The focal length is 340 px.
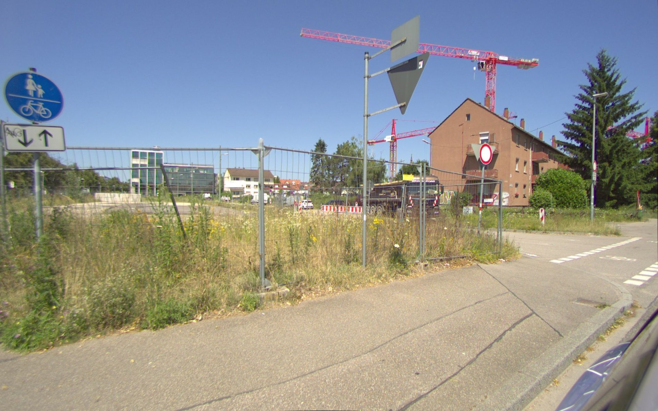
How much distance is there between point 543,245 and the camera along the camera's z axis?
40.3 feet

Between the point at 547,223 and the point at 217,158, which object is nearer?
the point at 547,223

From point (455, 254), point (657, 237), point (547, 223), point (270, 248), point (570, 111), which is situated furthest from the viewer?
point (570, 111)

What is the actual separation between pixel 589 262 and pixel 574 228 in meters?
10.2

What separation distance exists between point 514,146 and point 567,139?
10256mm

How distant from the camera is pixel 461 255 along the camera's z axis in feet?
23.5

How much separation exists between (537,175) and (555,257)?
3427 cm

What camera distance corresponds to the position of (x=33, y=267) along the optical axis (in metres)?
3.77

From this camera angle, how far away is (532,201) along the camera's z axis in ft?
112

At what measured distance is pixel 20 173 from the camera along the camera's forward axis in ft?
215

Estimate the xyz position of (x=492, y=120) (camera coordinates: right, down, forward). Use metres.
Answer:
(18.64, -8.67, 37.64)

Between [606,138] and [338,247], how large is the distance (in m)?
44.7

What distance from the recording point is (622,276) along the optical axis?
277 inches

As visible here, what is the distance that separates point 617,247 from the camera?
11.8m

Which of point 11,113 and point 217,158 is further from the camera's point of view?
point 217,158

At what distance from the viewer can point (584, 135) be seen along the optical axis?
37113mm

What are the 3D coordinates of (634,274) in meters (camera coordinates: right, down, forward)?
(6.65, 1.50, 7.30)

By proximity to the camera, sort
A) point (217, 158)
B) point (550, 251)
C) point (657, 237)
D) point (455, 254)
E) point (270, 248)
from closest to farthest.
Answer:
point (270, 248) < point (455, 254) < point (550, 251) < point (657, 237) < point (217, 158)

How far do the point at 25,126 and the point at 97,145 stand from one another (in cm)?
91

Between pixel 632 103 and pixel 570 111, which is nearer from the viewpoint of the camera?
pixel 632 103

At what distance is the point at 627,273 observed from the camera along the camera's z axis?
737 centimetres

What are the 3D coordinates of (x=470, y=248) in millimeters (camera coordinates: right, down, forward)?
(3301, 1036, 7724)

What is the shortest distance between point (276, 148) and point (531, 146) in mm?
46022
